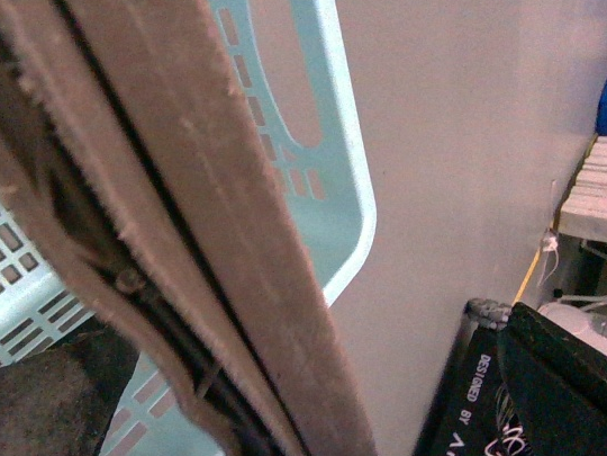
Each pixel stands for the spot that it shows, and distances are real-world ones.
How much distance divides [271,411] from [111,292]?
0.114 ft

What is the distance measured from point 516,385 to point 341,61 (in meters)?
0.194

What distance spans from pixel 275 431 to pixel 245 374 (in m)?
0.014

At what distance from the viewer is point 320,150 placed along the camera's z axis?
29.3cm

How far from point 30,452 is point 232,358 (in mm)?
32

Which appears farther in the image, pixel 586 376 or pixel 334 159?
pixel 334 159

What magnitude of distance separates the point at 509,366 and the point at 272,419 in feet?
0.174

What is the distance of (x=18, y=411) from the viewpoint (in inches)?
2.55

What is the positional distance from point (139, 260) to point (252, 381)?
28 millimetres

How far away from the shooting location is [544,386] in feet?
0.288

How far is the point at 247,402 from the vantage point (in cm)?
7.9

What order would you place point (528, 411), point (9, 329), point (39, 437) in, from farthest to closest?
point (9, 329) > point (528, 411) > point (39, 437)

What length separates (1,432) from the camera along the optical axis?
0.202 ft

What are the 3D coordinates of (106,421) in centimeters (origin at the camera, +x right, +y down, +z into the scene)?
(-3.8, 3.7, 8.4)

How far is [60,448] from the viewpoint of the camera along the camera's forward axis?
0.070m

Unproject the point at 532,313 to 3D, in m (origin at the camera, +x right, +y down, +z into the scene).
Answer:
(0.047, 0.018, 0.094)

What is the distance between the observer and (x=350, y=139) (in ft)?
0.884

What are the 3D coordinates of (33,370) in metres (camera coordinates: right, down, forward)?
(-0.044, 0.023, 0.070)

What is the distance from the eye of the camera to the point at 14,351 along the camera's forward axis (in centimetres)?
27.6

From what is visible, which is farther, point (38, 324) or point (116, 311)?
point (38, 324)

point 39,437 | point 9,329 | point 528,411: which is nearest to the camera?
point 39,437

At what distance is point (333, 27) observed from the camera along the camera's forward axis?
233 mm
